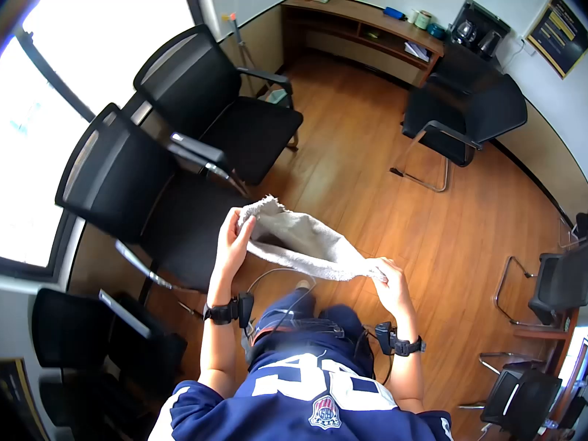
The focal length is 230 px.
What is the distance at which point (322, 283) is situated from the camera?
1.31 m

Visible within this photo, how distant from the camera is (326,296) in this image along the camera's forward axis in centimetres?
129.3

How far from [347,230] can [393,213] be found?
357mm

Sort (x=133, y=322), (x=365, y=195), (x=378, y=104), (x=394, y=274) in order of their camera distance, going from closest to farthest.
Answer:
1. (x=394, y=274)
2. (x=133, y=322)
3. (x=365, y=195)
4. (x=378, y=104)

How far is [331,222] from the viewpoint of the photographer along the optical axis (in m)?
1.41

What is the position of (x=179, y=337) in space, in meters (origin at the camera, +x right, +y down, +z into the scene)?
(-0.561, 0.559, 0.892)

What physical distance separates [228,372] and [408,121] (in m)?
1.49

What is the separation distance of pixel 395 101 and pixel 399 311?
1977mm

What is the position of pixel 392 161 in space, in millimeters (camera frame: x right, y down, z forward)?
(698, -423, 1471)

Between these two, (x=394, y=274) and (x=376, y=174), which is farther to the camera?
(x=376, y=174)

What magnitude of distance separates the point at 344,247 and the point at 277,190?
3.393ft

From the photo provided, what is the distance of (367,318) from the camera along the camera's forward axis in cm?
126.5

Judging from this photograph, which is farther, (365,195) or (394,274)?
(365,195)

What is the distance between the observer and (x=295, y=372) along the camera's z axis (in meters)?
0.24

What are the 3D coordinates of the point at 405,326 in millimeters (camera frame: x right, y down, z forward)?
(192, 185, 327)

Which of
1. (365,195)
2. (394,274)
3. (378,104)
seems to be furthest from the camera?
(378,104)

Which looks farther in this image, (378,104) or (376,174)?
(378,104)

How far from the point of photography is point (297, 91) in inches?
67.13

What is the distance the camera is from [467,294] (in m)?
1.24

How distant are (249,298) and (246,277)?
106.2cm

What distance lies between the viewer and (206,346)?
34.1 centimetres

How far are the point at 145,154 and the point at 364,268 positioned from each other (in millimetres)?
1098

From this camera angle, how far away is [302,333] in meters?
0.42
